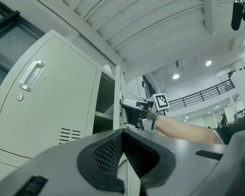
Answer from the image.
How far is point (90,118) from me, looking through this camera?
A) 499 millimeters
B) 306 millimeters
B) 306 millimeters

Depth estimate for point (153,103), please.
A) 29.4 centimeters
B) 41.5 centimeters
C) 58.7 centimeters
A) 29.4 centimeters

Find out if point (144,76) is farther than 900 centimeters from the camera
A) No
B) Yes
A) No

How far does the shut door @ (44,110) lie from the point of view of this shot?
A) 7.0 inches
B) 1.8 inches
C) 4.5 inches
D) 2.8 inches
A) 7.0 inches

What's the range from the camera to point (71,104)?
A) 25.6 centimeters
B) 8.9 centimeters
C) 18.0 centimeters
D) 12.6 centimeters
A) 25.6 centimeters

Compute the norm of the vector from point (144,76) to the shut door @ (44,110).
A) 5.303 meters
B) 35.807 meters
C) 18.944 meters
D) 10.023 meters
A) 5.303 meters

